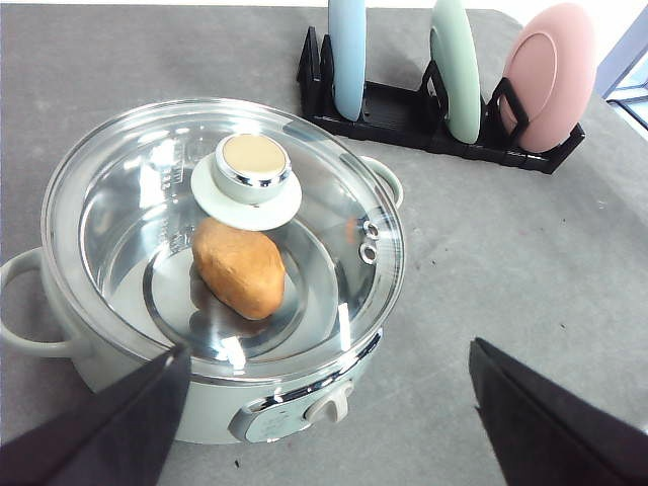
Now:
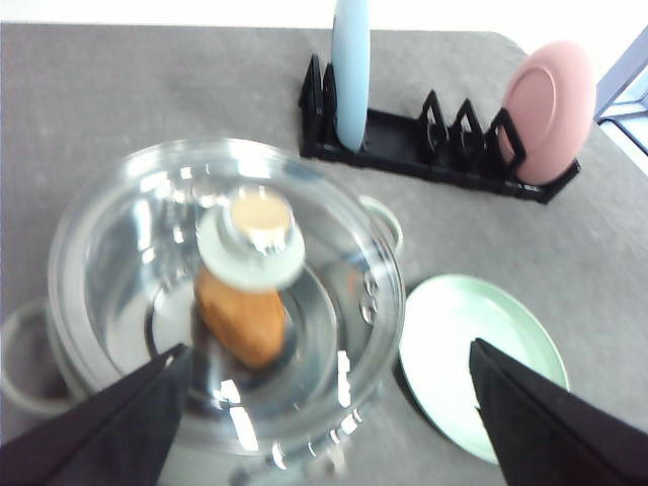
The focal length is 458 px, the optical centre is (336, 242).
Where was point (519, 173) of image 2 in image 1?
[522, 142]
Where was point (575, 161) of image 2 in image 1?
[578, 128]
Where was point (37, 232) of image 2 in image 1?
[36, 201]
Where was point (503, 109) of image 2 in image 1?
[504, 78]
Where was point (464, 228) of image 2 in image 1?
[467, 197]
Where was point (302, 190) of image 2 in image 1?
[298, 146]
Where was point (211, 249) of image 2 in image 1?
[204, 191]
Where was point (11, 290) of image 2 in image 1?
[11, 256]
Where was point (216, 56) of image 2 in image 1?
[212, 33]
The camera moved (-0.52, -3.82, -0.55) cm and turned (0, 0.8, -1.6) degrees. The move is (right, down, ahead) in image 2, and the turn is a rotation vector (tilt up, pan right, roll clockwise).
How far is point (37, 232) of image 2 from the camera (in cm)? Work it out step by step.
In image 1: (36, 201)
Lens distortion: small
Without the rotation = (36, 201) rotated by (0, -0.8, 1.6) degrees = (28, 192)
Disparity in y = 192 - 232 = -40 px
Pixels from centre = 192 - 242 = -50 px
Depth = (focal length · move down - pixels from centre · move ahead) / disparity = (458 · (-3.82) - (-50) · (-0.55)) / (-40) = (-1749.56 - 27.5) / (-40) = -1777.06 / (-40) = 44.4 cm
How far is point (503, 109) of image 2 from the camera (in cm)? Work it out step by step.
In image 1: (504, 78)
Lens distortion: small
Without the rotation = (504, 78) rotated by (0, -0.8, 1.6) degrees = (501, 83)
Disparity in y = 83 - 109 = -26 px
Pixels from centre = 83 - 242 = -159 px
Depth = (focal length · move down - pixels from centre · move ahead) / disparity = (458 · (-3.82) - (-159) · (-0.55)) / (-26) = (-1749.56 - 87.45) / (-26) = -1837.01 / (-26) = 70.7 cm
